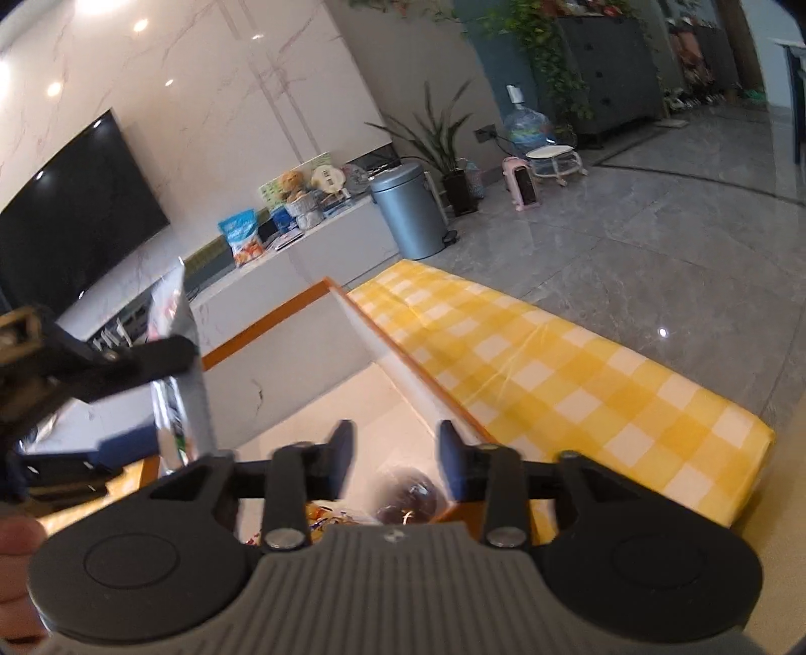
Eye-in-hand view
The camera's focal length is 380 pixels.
Query: What is the distance between the yellow checked tablecloth at <580, 378> and the blue-grey bin at <411, 212>, measured point to point? No need to be exact.
Result: 132 cm
Query: Before I do anything, I need to know how wide the blue-grey bin at <411, 212> is. No need to be exact.
Result: 22 cm
Query: The blue-grey bin at <411, 212> — depth? No need to be exact.
Result: 148 cm
